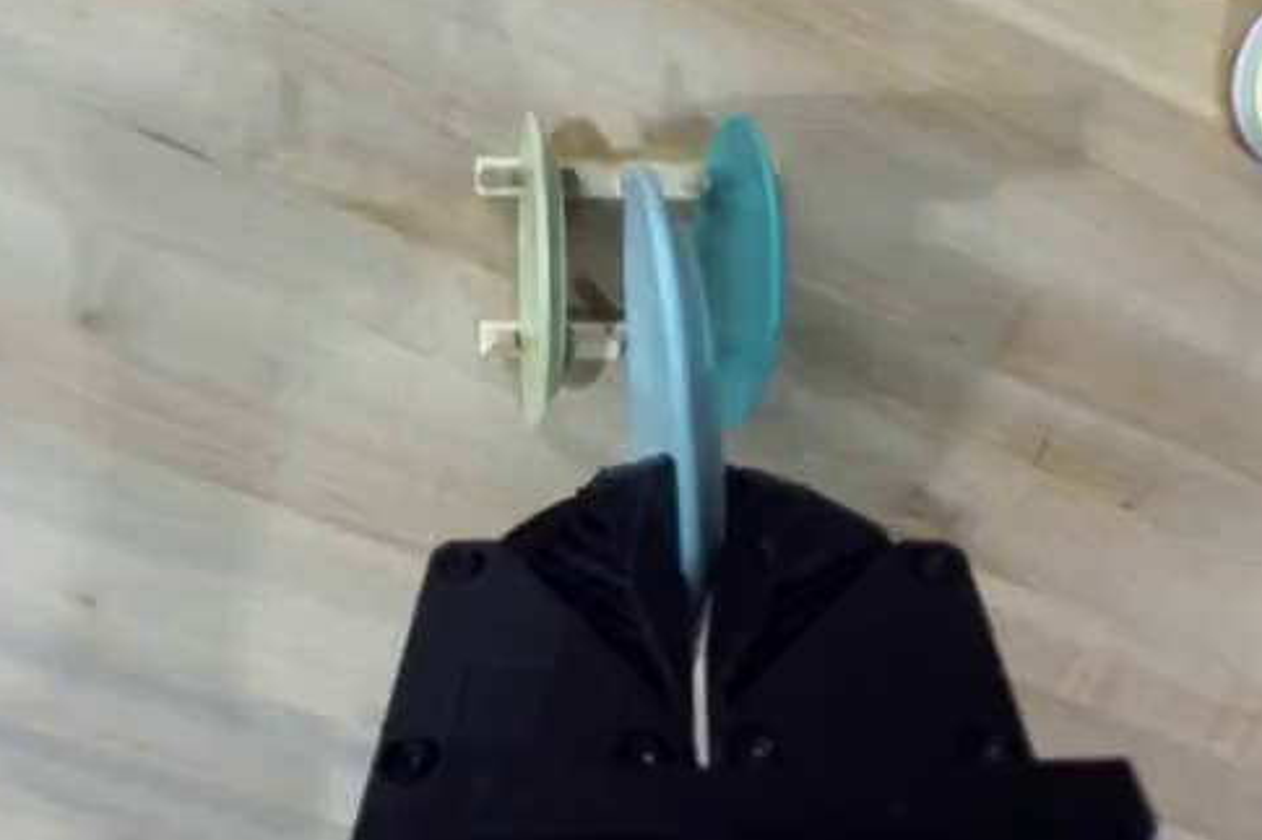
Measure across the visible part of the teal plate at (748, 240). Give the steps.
Actual size ≈ 10.7 cm
Opposite edges: (728, 118), (755, 408)
Size in pixels = √((755 - 728)² + (408 - 118)²) = 291 px
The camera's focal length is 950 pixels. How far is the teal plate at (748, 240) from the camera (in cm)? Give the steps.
Distance = focal length · actual size / size in pixels = 950 · 10.7 / 291 = 34.9 cm
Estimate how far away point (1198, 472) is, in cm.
45.8
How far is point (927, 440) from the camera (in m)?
0.45
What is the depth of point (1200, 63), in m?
0.41
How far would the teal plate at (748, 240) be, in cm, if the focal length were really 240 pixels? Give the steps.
Distance = focal length · actual size / size in pixels = 240 · 10.7 / 291 = 8.8 cm
